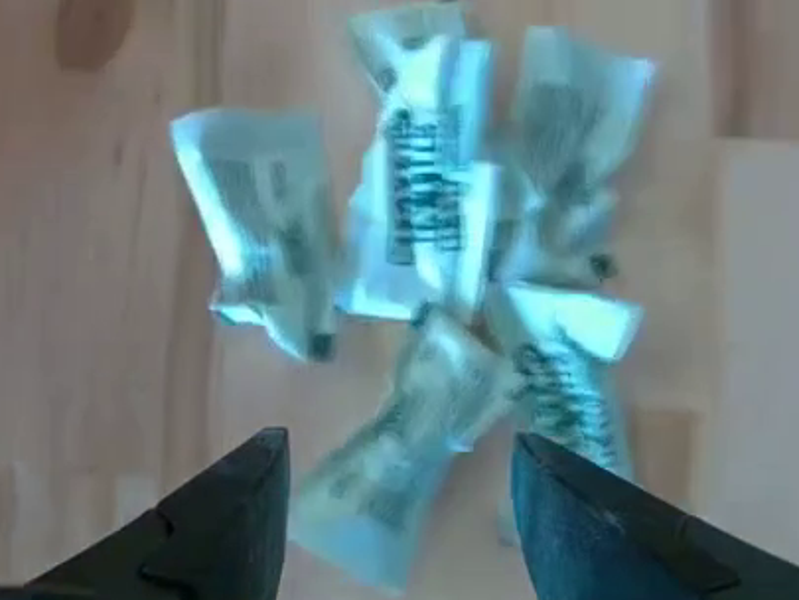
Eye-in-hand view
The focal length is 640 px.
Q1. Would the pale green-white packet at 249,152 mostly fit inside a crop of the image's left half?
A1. yes

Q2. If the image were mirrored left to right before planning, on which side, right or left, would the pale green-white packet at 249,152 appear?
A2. right

